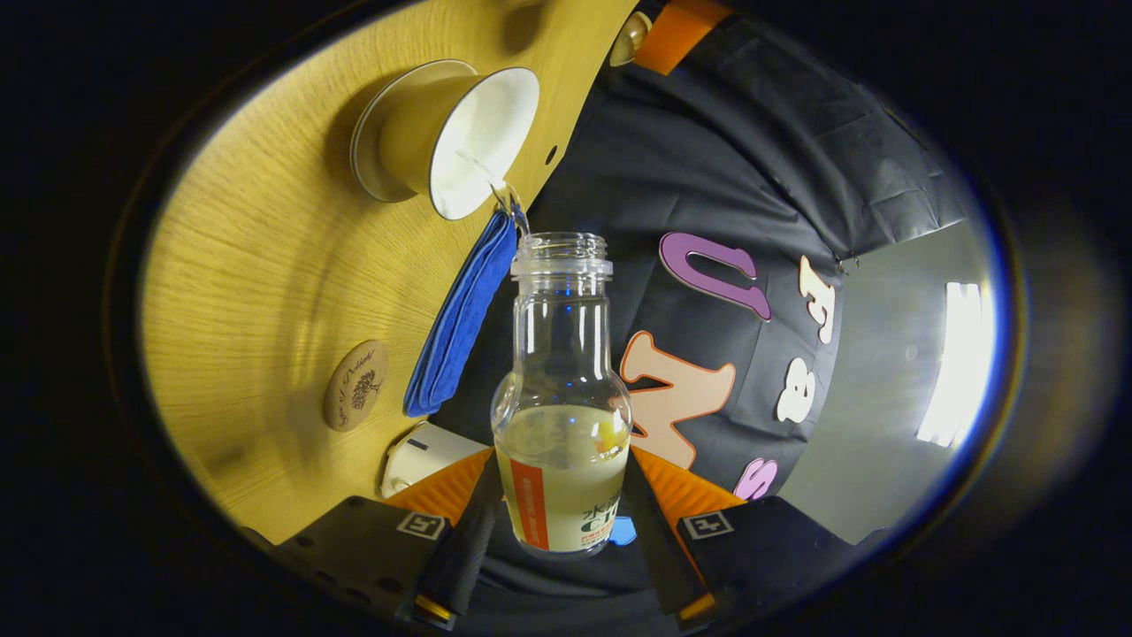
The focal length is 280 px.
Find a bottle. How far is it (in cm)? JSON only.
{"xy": [560, 403], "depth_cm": 9.6}
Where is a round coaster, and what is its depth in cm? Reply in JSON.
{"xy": [363, 368], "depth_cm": 22.0}
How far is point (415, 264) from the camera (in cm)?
25.1
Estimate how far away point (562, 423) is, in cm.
9.4
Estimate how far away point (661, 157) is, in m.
0.688
